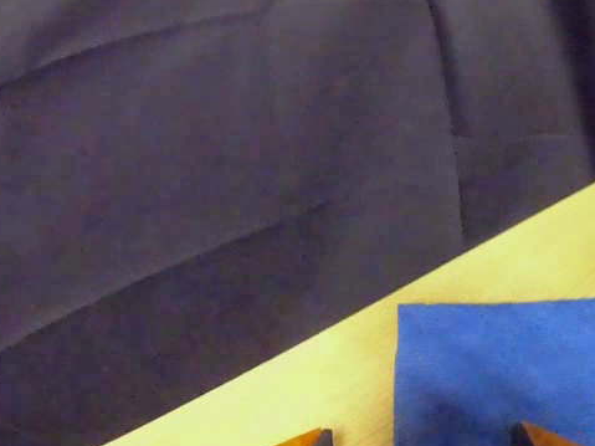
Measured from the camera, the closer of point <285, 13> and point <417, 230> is point <285, 13>.
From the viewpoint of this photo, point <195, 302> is 22.0 inches away.
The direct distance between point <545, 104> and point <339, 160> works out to 13.2 inches.
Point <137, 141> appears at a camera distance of 18.8 inches.
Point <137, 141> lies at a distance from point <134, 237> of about 5.6 inches.
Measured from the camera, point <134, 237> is 20.1 inches away.
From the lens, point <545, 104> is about 20.0 inches away.
